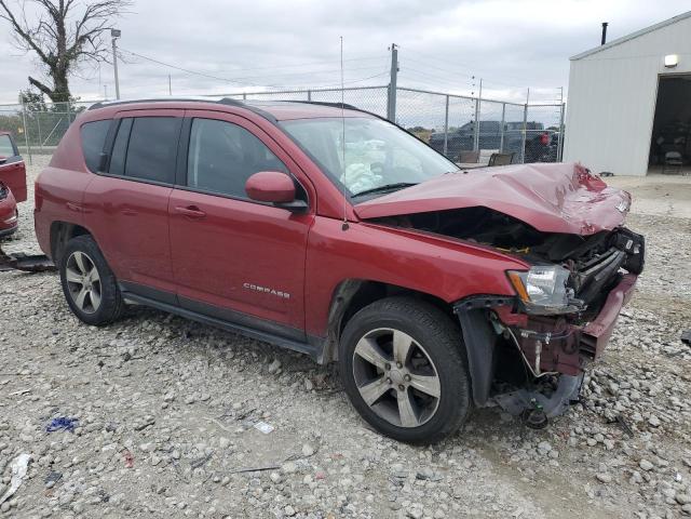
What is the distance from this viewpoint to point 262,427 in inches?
128

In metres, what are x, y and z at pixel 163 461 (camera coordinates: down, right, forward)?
(1.06, -0.95, 2.97)

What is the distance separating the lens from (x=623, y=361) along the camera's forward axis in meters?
4.00

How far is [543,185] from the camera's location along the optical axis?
3.12m

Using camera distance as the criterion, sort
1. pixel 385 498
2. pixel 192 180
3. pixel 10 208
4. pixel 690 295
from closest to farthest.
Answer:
pixel 385 498 < pixel 192 180 < pixel 690 295 < pixel 10 208

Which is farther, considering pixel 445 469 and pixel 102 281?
pixel 102 281

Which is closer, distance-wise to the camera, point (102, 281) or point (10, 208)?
point (102, 281)

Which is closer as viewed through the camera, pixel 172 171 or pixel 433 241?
pixel 433 241

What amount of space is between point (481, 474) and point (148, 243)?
269cm

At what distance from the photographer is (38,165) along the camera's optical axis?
2061cm

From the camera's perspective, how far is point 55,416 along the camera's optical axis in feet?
11.1

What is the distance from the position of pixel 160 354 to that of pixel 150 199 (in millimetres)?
1165

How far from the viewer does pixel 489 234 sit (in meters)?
3.18

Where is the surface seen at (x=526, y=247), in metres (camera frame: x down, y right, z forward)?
(-0.07, 0.97, 3.04)

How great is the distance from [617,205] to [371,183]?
142 centimetres

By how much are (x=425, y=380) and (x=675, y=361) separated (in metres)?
2.24

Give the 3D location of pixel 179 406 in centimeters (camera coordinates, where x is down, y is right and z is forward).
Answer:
(91, -103, 351)

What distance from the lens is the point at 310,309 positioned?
3268 millimetres

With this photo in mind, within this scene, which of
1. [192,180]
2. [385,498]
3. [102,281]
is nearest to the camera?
[385,498]

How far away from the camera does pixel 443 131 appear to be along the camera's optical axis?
45.1ft

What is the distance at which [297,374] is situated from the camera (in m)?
3.86

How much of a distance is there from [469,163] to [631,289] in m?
8.75

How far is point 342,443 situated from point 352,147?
6.02ft
